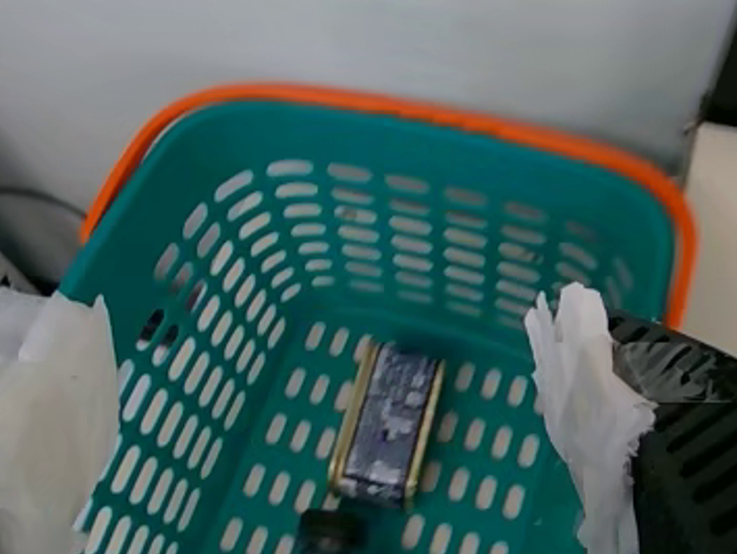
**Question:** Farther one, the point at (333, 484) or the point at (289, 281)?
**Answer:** Of the point at (333, 484) and the point at (289, 281), the camera is farther from the point at (289, 281).

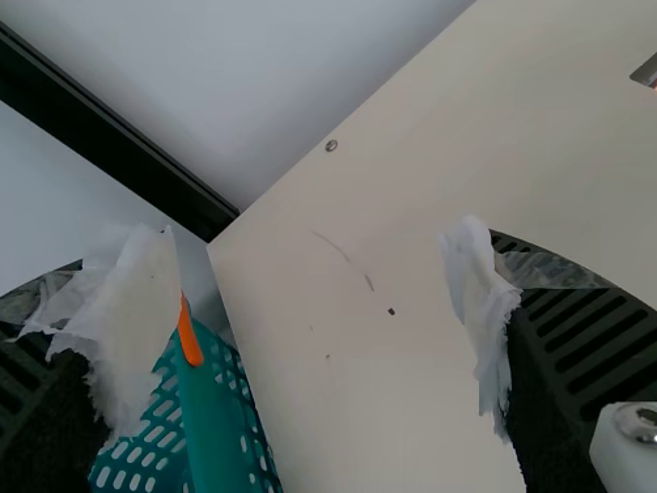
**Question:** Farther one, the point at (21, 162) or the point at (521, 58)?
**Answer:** Of the point at (21, 162) and the point at (521, 58), the camera is farther from the point at (21, 162).

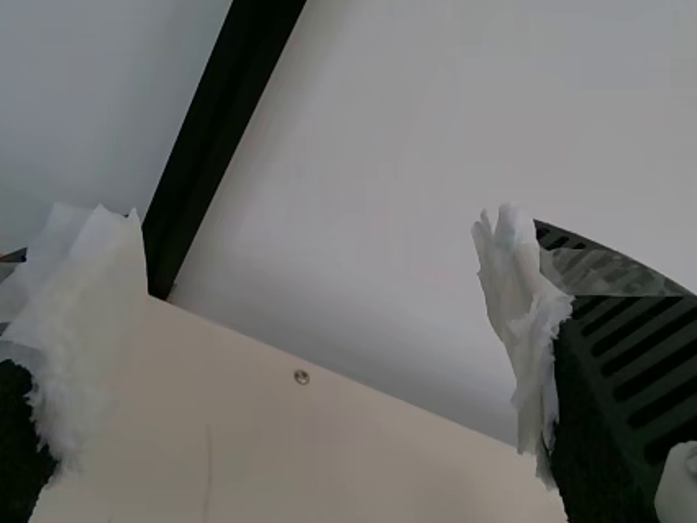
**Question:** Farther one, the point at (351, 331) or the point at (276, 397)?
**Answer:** Of the point at (351, 331) and the point at (276, 397), the camera is farther from the point at (351, 331).

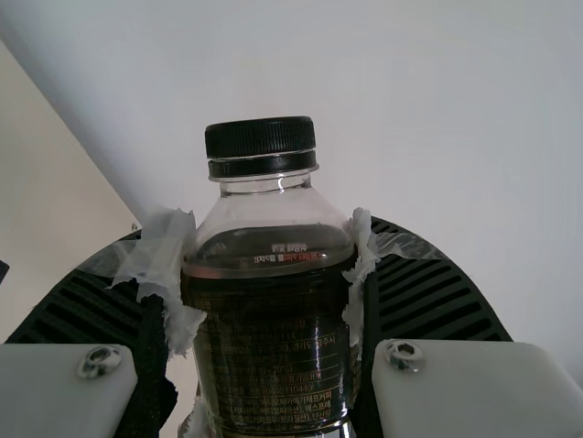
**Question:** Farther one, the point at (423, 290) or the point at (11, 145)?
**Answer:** Of the point at (423, 290) and the point at (11, 145), the camera is farther from the point at (11, 145).

